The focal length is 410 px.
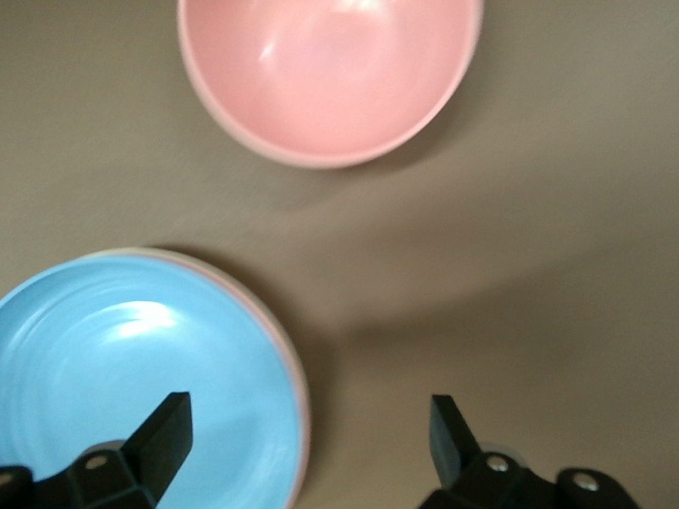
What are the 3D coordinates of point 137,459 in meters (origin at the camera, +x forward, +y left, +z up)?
(0.113, 0.057, -0.057)

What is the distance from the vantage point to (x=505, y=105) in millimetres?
235

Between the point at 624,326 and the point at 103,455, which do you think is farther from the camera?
the point at 624,326

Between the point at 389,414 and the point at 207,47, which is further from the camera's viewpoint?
the point at 389,414

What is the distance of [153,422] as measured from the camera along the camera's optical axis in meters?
0.126

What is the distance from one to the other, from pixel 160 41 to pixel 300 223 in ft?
0.447

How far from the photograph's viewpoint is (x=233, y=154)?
0.812 feet

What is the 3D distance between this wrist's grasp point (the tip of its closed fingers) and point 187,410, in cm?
4.8

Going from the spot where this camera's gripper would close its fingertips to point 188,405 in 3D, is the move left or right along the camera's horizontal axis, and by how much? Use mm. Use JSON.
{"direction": "left", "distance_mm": 45}

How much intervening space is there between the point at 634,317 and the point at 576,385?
2.10 inches

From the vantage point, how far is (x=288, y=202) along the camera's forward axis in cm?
24.9

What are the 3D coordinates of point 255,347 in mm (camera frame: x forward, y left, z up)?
(241, 51, -54)

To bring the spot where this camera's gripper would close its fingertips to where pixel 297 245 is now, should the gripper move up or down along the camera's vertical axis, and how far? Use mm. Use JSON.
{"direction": "up", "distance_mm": 66}

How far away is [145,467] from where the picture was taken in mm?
115

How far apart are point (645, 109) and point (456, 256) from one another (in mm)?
133

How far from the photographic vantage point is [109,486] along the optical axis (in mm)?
97

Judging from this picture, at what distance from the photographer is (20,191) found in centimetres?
26.0

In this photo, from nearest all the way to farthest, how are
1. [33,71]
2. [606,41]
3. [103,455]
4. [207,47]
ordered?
[103,455], [207,47], [606,41], [33,71]

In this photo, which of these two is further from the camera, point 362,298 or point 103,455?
point 362,298

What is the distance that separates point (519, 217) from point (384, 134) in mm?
98

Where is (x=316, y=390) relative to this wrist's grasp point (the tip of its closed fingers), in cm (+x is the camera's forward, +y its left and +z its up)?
(9.8, 0.5, -2.6)

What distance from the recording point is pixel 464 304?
250 mm

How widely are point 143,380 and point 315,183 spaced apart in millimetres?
162

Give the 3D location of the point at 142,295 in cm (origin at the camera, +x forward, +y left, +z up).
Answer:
(24.4, 11.9, -2.3)

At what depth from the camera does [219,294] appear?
0.780 ft

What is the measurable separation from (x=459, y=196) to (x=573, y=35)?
0.109 meters

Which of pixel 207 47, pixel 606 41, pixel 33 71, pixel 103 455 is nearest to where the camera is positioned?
pixel 103 455
